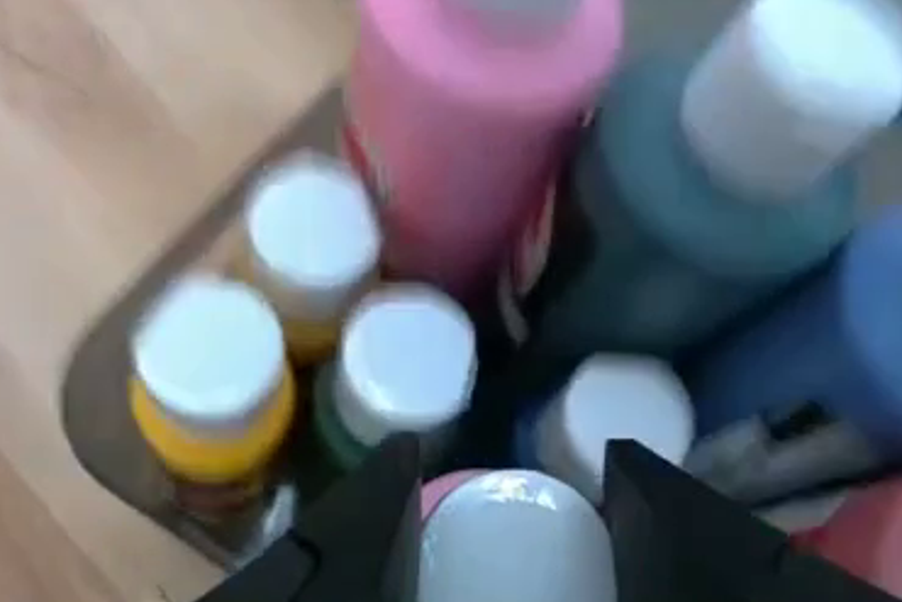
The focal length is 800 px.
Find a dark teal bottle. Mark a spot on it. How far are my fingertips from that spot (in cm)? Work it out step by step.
Where the fingertips would meet: at (519, 470), depth ~ 10.9 cm
Dark teal bottle: at (700, 208), depth ~ 13.3 cm
Ahead = object depth - fingertip depth = 13.3 - 10.9 = 2.4 cm
Right of the fingertips ~ 3.3 cm
Down from the fingertips ~ -4.0 cm
Distance = sqrt(ahead**2 + right**2 + down**2) = sqrt(2.4**2 + 3.3**2 + (-4.0)**2) = 5.7 cm
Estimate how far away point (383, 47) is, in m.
0.14
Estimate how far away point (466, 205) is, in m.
0.16
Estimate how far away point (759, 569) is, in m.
0.07
